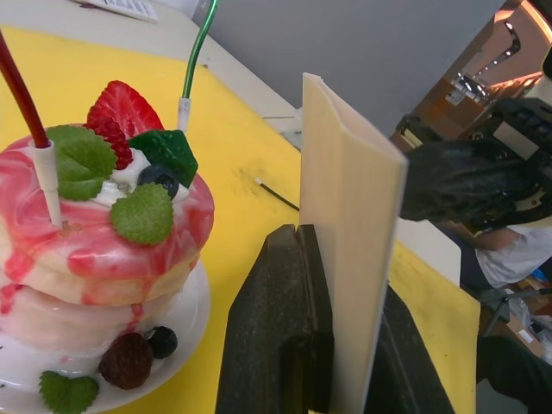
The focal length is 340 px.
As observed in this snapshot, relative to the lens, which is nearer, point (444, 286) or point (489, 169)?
point (489, 169)

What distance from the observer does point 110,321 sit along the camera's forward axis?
126 mm

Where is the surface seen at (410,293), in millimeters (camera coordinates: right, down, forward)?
(136, 84, 337)

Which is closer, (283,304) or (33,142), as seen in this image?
(283,304)

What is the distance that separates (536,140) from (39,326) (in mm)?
206

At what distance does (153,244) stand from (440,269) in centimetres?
44.9

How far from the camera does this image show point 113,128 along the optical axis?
0.375 ft

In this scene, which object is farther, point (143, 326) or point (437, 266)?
point (437, 266)

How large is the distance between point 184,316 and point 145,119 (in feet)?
0.31

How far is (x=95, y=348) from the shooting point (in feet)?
0.42

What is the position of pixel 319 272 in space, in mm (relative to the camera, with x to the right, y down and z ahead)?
(9, 12, 67)

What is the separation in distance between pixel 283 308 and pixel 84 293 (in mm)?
84

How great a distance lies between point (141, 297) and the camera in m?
0.13

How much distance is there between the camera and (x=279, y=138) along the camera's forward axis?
45.1 centimetres

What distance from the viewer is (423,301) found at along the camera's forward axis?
0.34 metres

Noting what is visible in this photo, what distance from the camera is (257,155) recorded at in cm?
37.4

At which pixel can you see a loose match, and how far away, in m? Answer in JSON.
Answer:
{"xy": [277, 195], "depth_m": 0.330}

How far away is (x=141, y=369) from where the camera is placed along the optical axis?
0.13 metres
